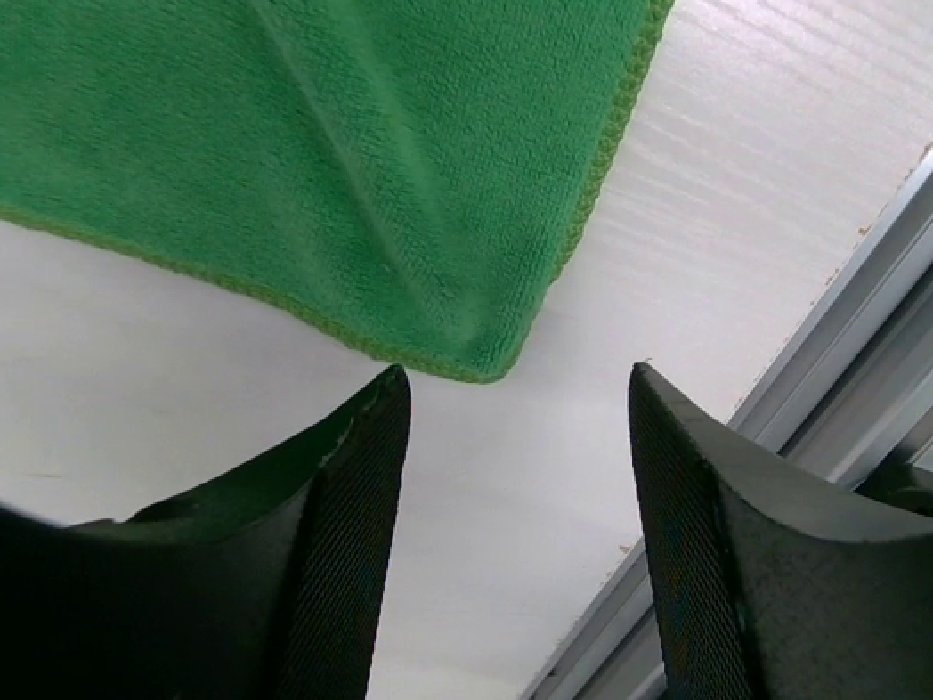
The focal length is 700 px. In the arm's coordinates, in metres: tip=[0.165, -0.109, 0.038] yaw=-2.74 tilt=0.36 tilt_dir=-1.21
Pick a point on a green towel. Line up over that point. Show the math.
Green towel: at (330, 89)
Where the gripper would land: (509, 312)
Gap right in the image ≈ -0.037 m
Gap up in the image ≈ 0.055 m
Image right, in the arm's axes = (cos(yaw), sin(yaw)) = (cos(-2.74), sin(-2.74)) = (-0.920, -0.391)
Image up, in the arm's axes = (-sin(yaw), cos(yaw)) = (0.391, -0.920)
Move = gap right × image right + gap up × image up = -0.037 × (-0.920, -0.391) + 0.055 × (0.391, -0.920) = (0.056, -0.036) m
Goal = tip + move = (0.165, -0.109) + (0.056, -0.036) = (0.221, -0.145) m
Distance to move = √(0.056² + (-0.036)²) = 0.067 m
Lined up already (within 0.02 m)? 0.067 ≥ 0.02, so no
